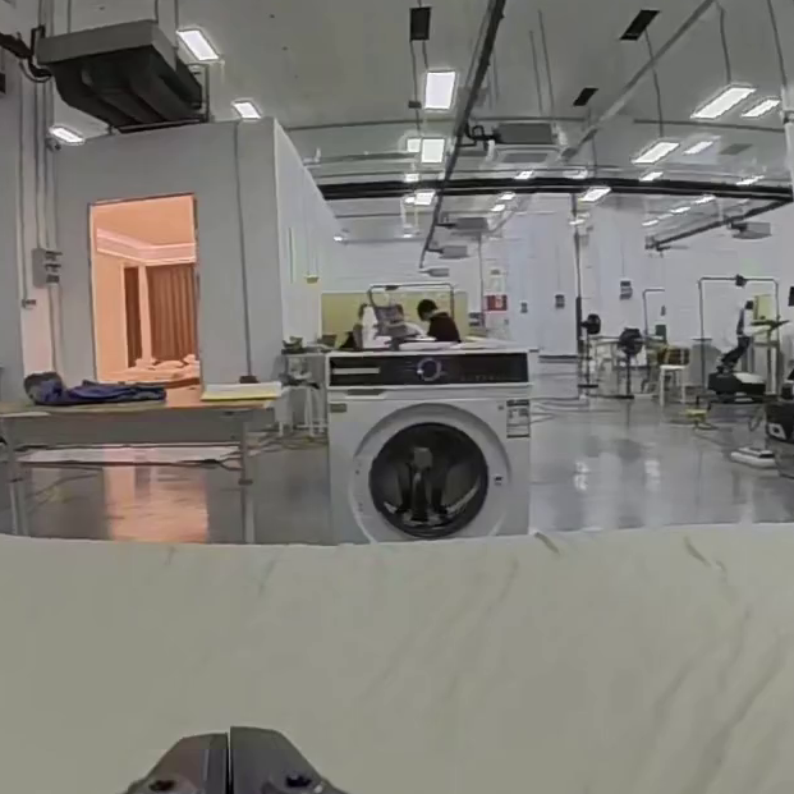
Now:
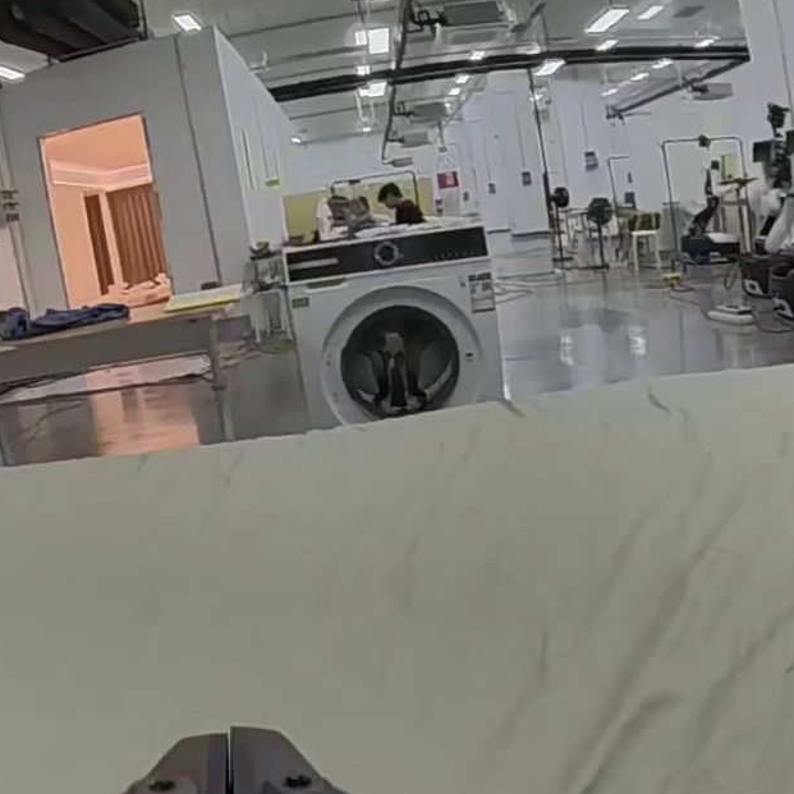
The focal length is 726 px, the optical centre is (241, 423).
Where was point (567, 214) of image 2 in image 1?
[596, 341]
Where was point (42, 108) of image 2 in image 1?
[97, 175]
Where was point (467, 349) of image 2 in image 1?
[497, 473]
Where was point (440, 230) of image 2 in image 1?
[484, 352]
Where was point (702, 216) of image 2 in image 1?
[731, 355]
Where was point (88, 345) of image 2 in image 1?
[119, 422]
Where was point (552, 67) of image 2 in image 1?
[598, 193]
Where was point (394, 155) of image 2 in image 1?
[432, 265]
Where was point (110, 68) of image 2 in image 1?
[168, 145]
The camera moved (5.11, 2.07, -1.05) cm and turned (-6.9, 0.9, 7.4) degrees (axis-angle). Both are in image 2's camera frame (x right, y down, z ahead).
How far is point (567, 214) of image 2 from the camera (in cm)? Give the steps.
Same point in image 1: (596, 341)
Lens distortion: too large to triangulate
Depth by eye ≈ 733.3 cm
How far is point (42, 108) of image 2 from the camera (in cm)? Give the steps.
Same point in image 1: (97, 175)
Lens distortion: too large to triangulate
Depth by eye ≈ 679.0 cm
